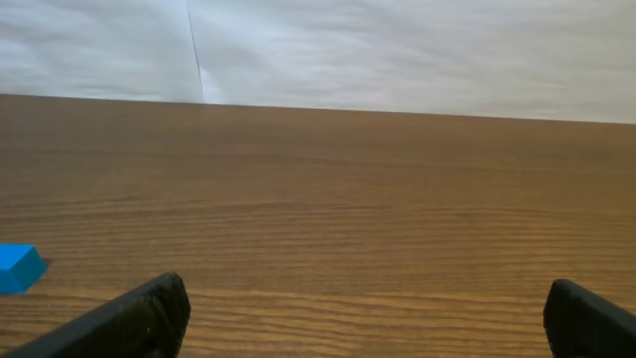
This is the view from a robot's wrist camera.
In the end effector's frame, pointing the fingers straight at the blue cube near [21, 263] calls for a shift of 26.5 centimetres to the left and 11.4 centimetres down.
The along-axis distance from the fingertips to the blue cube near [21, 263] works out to 14.3 centimetres.
